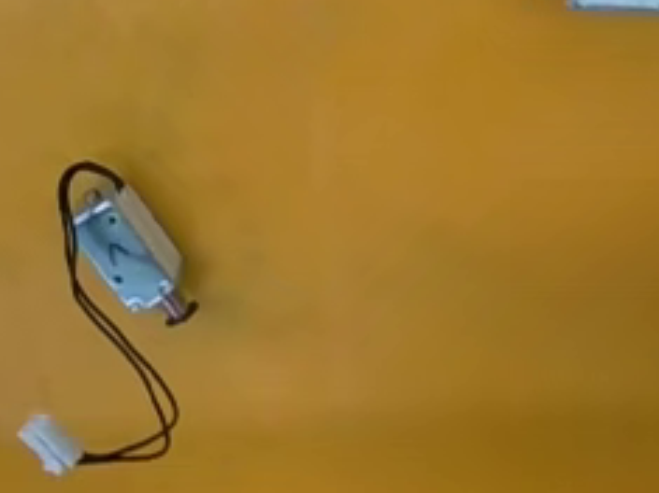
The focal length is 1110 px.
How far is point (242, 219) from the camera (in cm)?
20.6
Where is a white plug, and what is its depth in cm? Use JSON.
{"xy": [57, 449], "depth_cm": 22.2}
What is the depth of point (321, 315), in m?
0.212
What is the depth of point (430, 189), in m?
0.204
